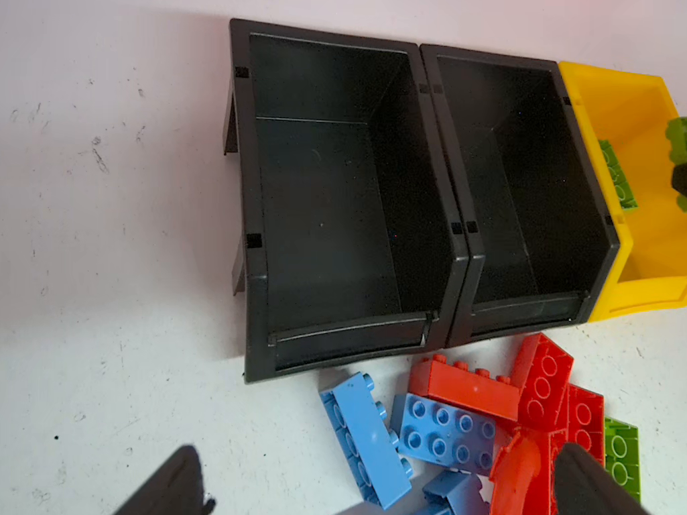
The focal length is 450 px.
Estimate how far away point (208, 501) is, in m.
0.234
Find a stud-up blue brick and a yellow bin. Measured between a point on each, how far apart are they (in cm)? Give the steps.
Stud-up blue brick: pixel (382, 471), depth ≈ 24.9 cm
Yellow bin: pixel (672, 243), depth ≈ 38.9 cm
Gap across the image ≈ 27.5 cm
Depth gap = 38.9 − 24.9 = 14.0 cm
Distance = √(gap across the image² + depth gap²) = √(27.5² + 14.0²) = 30.9 cm
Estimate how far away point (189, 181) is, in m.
0.290
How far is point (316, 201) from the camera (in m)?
0.313
